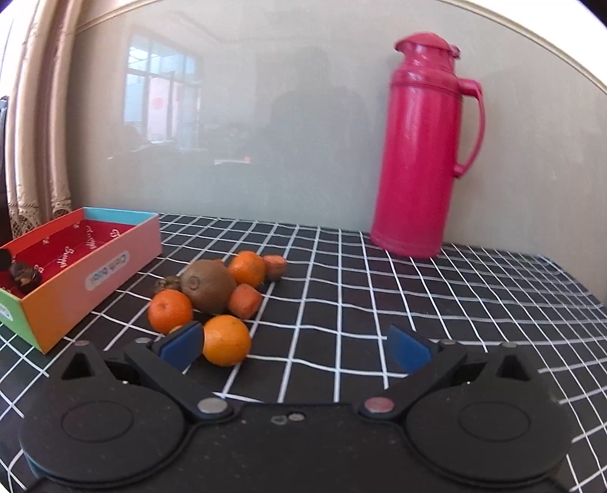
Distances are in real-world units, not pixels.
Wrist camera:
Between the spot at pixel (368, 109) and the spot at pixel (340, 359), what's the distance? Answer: around 429 millimetres
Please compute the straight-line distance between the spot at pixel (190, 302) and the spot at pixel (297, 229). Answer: around 295 millimetres
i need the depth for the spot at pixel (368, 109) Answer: around 446 millimetres
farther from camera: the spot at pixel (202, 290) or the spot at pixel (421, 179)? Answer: the spot at pixel (421, 179)
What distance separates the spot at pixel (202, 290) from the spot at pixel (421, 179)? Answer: around 337 millimetres
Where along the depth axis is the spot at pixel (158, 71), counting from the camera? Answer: around 449 millimetres
